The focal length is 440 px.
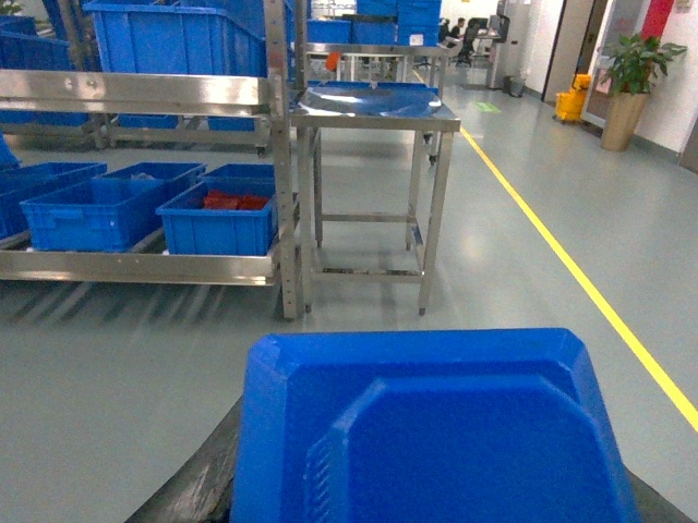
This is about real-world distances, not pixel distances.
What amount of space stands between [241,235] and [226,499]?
140.8 centimetres

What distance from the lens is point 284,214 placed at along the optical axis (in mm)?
1478

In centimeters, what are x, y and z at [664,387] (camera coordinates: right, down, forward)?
(103.2, 39.0, 149.2)

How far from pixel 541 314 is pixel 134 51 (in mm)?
1686

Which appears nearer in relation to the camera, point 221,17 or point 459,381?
point 459,381

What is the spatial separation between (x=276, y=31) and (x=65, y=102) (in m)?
0.592

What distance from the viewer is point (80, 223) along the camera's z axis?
1.415 metres

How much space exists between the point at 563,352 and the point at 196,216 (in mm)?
1442

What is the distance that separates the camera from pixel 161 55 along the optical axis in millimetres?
1120

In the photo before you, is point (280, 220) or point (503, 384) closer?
point (503, 384)

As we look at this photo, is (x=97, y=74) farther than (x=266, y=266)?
No

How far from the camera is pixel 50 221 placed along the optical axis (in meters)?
1.410

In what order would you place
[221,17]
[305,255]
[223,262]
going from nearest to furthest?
1. [221,17]
2. [223,262]
3. [305,255]

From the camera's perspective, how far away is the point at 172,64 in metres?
1.132

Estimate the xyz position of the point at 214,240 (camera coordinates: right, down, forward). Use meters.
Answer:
(-0.468, -0.105, 1.422)

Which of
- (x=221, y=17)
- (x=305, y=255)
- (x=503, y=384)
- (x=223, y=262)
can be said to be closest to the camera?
(x=503, y=384)

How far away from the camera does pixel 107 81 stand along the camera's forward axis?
1131 millimetres

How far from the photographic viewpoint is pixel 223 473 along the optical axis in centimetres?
6.7

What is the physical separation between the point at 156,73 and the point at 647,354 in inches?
73.58

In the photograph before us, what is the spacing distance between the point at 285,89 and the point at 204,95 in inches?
9.12

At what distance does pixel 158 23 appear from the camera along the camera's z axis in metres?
1.087

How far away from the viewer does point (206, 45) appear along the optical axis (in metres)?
1.116

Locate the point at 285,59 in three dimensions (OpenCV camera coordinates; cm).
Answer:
(-21.0, -60.0, 123.4)
